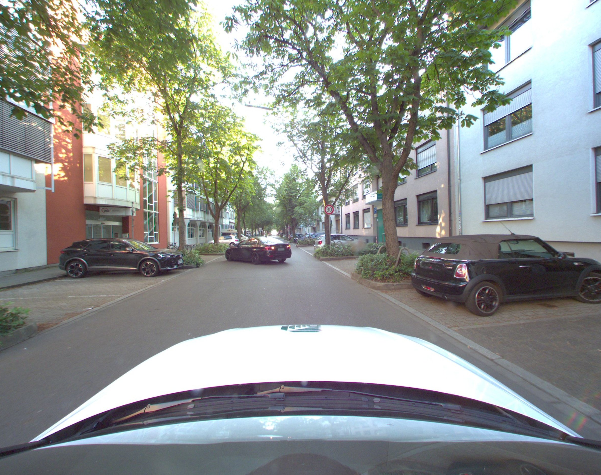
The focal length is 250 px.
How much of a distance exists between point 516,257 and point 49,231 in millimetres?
17627

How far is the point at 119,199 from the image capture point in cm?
1505

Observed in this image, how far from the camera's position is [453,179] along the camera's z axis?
12.6 metres

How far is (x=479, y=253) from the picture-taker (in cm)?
467

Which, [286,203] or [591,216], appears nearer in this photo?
[591,216]

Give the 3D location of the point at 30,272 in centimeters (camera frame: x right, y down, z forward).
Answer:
(-1154, 146, 1036)

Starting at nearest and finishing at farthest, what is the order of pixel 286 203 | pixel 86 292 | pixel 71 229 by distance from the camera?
pixel 86 292
pixel 71 229
pixel 286 203

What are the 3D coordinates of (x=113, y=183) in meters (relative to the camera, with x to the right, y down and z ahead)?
(-13.88, -3.96, 17.92)

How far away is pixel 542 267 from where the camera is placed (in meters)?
4.65

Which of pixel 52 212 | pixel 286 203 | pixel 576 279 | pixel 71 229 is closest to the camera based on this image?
pixel 576 279

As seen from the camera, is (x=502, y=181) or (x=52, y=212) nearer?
(x=502, y=181)

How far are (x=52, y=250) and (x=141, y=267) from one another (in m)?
6.24

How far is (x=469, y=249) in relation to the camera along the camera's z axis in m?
4.73

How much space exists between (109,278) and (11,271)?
13.7 feet

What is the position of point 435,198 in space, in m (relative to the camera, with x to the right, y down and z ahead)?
(7.84, -2.27, 14.29)

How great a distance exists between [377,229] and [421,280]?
18.4m

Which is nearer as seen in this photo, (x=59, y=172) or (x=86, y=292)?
(x=86, y=292)

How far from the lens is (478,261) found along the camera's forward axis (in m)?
4.55

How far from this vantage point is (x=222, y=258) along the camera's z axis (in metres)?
16.5

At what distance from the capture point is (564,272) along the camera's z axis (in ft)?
15.7

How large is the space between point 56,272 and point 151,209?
15.1m

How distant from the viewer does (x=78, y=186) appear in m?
13.4

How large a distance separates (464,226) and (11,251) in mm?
19738
